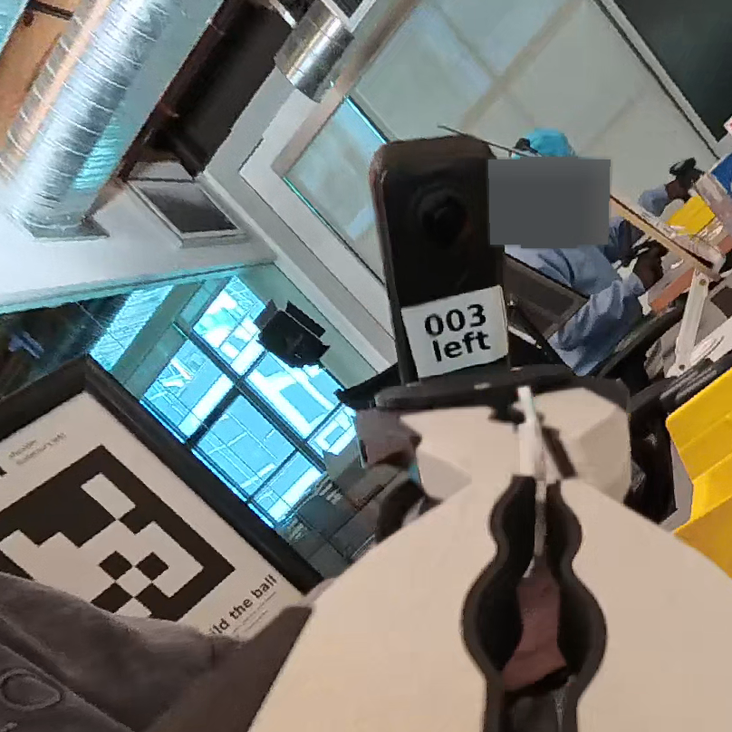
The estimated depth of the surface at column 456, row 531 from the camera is 10.6 cm.
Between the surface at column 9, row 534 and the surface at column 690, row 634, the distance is 64.1 cm.
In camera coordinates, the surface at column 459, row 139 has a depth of 27.5 cm.
